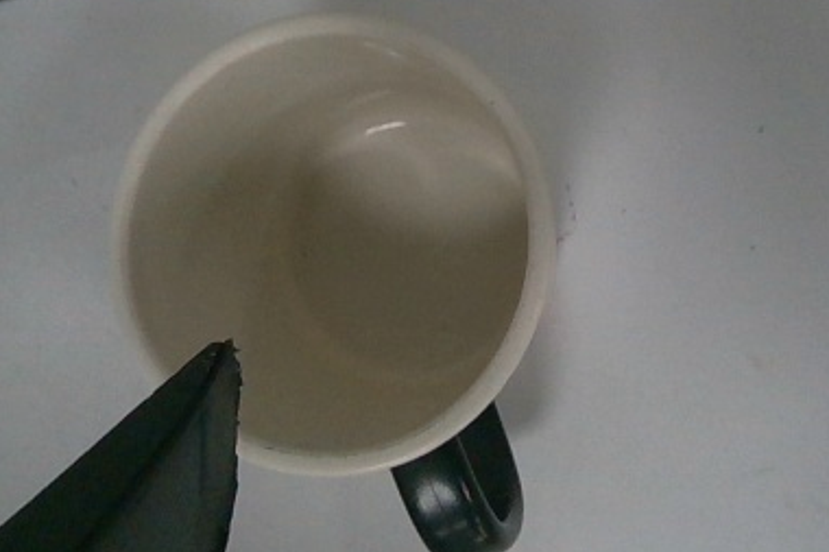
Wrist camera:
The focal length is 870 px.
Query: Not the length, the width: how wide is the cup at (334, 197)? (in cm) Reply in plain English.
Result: I'd estimate 8.9 cm.
